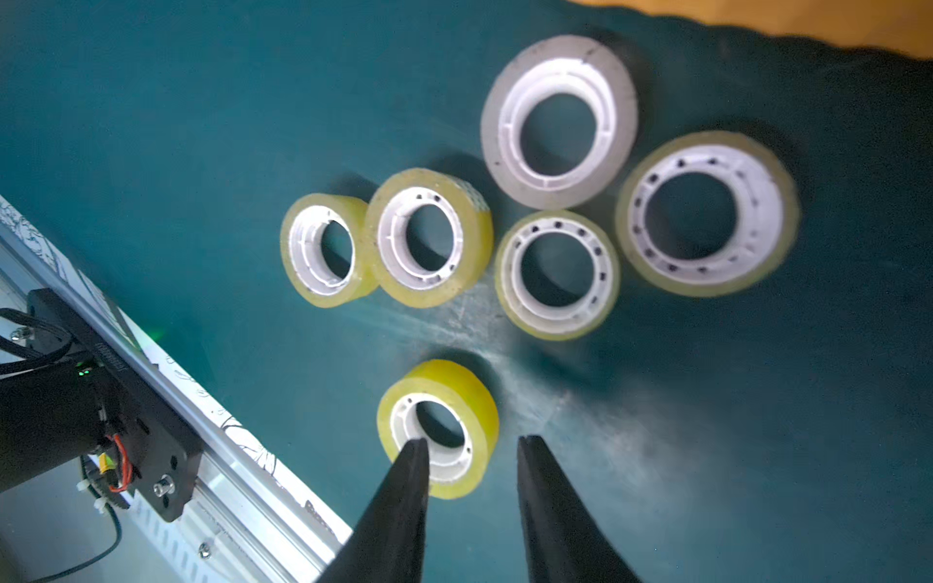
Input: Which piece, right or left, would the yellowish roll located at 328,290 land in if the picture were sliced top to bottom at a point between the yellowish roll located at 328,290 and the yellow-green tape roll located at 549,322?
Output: Left.
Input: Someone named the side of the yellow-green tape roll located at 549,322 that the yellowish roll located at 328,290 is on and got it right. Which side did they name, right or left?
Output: Left.
